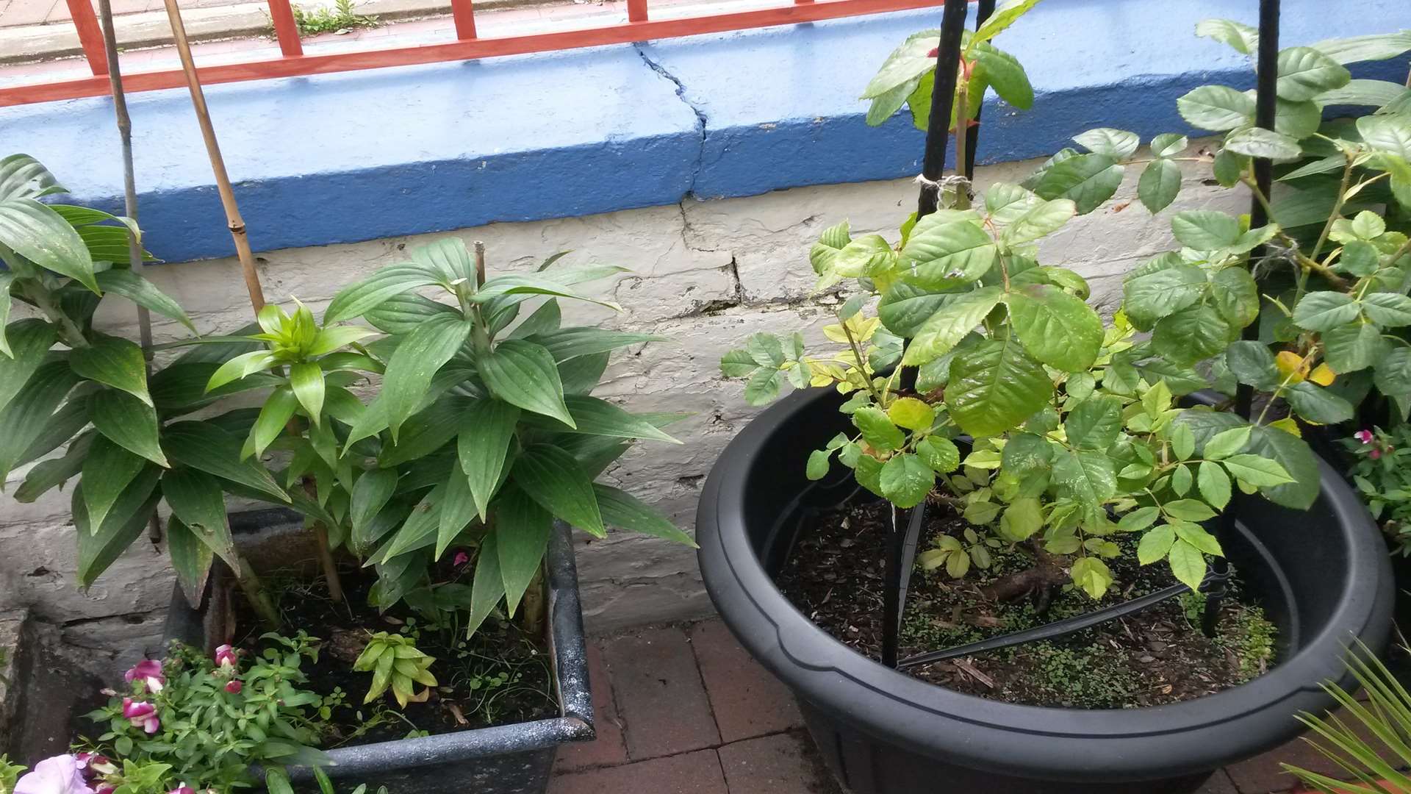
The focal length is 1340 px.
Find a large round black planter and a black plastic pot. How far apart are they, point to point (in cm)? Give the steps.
Large round black planter: at (1030, 740), depth ≈ 94.8 cm
Black plastic pot: at (433, 752), depth ≈ 106.6 cm
Gap across the image ≈ 44.9 cm
Depth gap = 106.6 − 94.8 = 11.8 cm
Distance = √(gap across the image² + depth gap²) = √(44.9² + 11.8²) = 46.4 cm
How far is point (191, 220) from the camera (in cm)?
107.5
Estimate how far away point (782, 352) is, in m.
1.089
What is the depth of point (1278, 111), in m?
0.972
